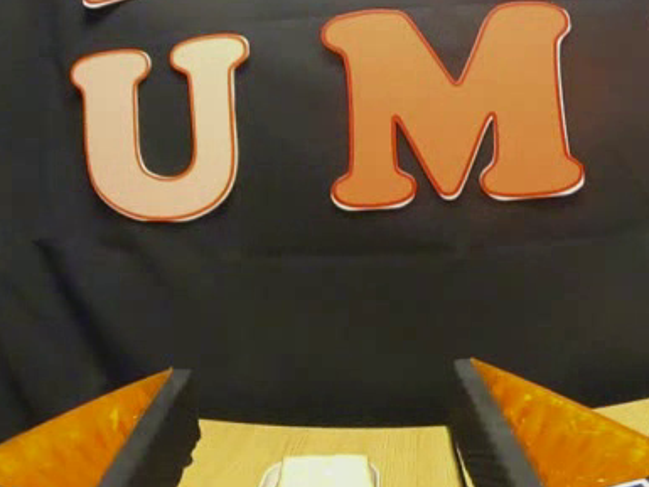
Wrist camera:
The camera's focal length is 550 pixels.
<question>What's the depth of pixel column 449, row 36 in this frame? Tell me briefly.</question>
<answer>I'd estimate 70.3cm.</answer>
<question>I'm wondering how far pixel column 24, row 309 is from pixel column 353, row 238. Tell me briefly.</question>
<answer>I'd say 62.6cm.</answer>
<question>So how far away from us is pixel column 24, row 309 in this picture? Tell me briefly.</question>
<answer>89.7cm, roughly.</answer>
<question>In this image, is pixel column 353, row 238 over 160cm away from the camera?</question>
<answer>no</answer>
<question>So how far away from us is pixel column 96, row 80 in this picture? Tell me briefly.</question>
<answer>81.7cm, roughly.</answer>
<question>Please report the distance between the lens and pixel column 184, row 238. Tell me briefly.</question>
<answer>Roughly 84.3cm from the viewpoint.</answer>
